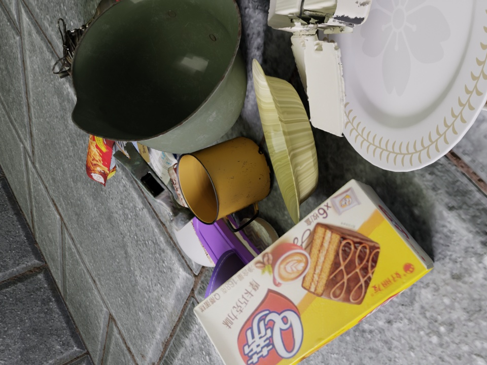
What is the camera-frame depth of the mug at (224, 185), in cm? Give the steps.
Edges: (181, 194), (269, 166)
True span across the line of sight ≈ 12.5 cm
Span in the image = √((269 - 181)² + (194 - 166)²) = 92 px
Focal length ≈ 470 px
Distance from the camera = focal length × true span / span in the image = 470 × 12.5 / 92 = 63.9 cm
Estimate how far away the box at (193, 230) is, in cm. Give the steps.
Edges: (169, 168), (224, 252)
True span across the line of sight ≈ 16.4 cm
Span in the image = √((224 - 169)² + (252 - 168)²) = 100 px
Distance from the camera = focal length × true span / span in the image = 470 × 16.4 / 100 = 77.1 cm
